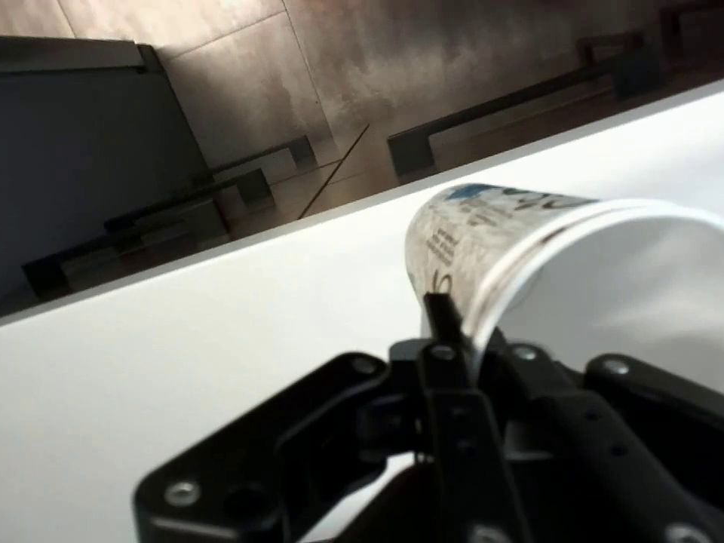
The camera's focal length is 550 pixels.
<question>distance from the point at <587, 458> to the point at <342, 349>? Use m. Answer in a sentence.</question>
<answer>The distance separating the point at <587, 458> and the point at <342, 349> is roughly 0.34 metres.</answer>
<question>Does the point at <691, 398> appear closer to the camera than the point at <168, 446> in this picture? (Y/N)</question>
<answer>Y</answer>
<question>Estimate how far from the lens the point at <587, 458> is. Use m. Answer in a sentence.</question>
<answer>The point at <587, 458> lies at roughly 0.09 metres from the camera.</answer>
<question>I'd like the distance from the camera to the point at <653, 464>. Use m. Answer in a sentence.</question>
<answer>The distance between the lens and the point at <653, 464> is 0.08 metres.</answer>
